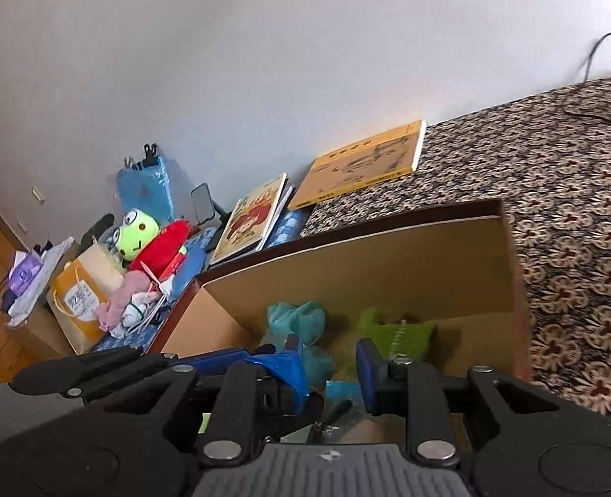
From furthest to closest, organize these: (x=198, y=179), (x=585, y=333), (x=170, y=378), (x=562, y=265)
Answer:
(x=198, y=179) > (x=562, y=265) > (x=585, y=333) > (x=170, y=378)

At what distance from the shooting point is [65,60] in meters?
0.807

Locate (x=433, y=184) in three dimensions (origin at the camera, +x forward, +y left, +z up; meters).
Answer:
(0.475, -0.175, 0.089)

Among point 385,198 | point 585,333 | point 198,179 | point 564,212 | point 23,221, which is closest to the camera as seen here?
point 585,333

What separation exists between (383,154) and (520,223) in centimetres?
32.4

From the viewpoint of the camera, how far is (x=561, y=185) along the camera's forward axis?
0.326 m

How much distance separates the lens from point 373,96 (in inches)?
25.08

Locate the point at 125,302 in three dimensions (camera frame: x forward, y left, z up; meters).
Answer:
(0.719, 0.392, -0.113)

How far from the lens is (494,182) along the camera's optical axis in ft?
1.316

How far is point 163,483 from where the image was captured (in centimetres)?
4.5

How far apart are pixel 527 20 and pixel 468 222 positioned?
48.3 cm

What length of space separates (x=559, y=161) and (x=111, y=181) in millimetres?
1220

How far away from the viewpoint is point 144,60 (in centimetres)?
74.1

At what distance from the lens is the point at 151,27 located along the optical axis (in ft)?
2.206

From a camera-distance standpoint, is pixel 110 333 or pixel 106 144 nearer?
pixel 110 333

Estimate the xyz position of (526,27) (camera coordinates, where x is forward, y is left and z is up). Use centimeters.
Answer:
(43.8, -35.6, 37.0)

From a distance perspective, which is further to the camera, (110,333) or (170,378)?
(110,333)

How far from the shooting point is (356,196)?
1.870ft

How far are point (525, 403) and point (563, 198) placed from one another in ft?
1.123

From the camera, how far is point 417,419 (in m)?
0.064

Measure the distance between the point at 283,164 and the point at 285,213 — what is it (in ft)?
0.576

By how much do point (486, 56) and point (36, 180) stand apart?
1.729 m

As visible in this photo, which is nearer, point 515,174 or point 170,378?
point 170,378
